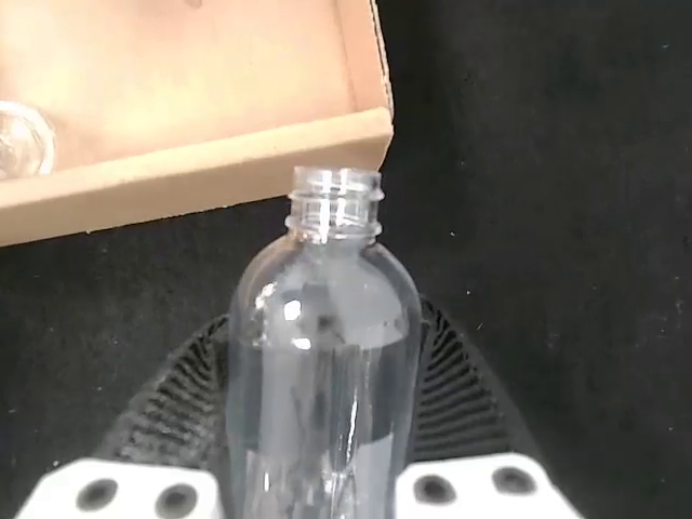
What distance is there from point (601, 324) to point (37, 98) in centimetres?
21.2

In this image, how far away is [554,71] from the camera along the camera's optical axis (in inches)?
6.91

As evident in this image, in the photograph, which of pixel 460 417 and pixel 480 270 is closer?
pixel 460 417

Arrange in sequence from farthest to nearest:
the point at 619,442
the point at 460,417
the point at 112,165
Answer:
the point at 619,442 > the point at 112,165 > the point at 460,417

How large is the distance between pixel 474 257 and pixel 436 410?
0.291 feet

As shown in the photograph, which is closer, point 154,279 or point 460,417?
point 460,417

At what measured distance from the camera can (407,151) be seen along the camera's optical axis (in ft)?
0.575

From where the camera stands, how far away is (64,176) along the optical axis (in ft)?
0.403

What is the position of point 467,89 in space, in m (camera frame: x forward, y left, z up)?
(0.176, -0.046, 0.058)

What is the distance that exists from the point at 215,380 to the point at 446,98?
12.7 cm

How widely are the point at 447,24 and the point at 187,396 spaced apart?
152mm

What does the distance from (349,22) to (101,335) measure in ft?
0.440

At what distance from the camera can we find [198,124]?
0.171 m

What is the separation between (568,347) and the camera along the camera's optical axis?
6.78 inches

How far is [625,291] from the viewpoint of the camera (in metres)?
0.173

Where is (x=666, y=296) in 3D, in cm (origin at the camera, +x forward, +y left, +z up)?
(17.2, -11.5, -1.6)

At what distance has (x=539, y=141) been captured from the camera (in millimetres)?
175

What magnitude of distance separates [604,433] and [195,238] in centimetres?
15.8

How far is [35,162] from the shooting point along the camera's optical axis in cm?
16.9

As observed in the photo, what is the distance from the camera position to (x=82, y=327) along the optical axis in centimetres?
17.2

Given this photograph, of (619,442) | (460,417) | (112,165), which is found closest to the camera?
(460,417)

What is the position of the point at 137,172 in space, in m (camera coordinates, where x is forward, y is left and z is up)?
(0.124, 0.051, 0.020)

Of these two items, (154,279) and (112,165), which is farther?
(154,279)
